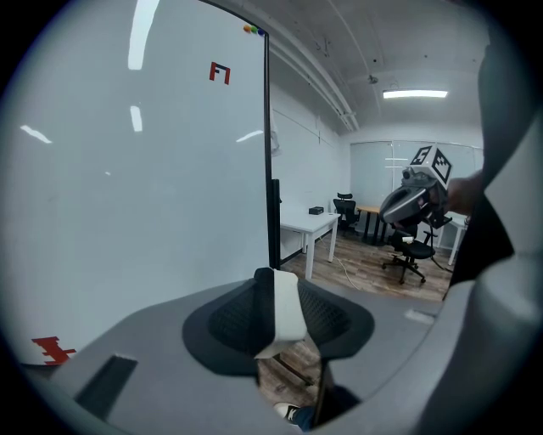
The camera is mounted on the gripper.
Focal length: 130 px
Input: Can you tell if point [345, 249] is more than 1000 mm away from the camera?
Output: Yep
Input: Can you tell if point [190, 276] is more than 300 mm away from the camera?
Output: Nope
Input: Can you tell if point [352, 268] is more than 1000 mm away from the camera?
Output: Yep
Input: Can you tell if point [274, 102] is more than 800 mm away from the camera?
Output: Yep
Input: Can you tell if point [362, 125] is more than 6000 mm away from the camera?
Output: Nope
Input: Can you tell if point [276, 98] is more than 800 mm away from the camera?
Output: Yep
